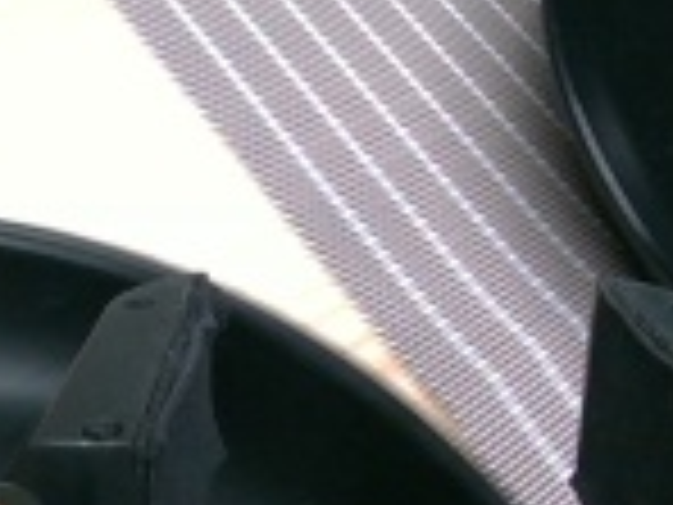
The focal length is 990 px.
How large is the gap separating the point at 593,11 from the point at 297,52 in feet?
0.239

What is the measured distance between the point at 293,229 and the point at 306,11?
0.208 ft

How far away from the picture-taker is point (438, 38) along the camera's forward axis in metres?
0.246

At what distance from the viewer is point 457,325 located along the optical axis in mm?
201

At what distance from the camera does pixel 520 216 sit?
22.2 cm

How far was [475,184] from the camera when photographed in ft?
0.734

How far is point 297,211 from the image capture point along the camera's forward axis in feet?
0.678

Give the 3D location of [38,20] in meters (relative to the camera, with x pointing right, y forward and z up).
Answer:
(-0.065, 0.216, 0.050)

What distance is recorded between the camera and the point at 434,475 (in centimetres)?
14.4

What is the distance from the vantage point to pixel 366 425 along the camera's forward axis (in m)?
0.147

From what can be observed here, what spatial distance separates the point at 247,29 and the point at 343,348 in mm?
83

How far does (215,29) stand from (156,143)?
0.037 metres

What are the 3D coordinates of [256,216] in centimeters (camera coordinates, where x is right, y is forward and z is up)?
(-1.6, 20.4, 0.7)

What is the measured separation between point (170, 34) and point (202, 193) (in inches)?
1.72

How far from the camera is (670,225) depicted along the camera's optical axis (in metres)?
0.226

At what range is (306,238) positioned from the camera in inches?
8.02

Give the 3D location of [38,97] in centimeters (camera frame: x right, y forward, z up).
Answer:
(-6.2, 20.5, 3.2)
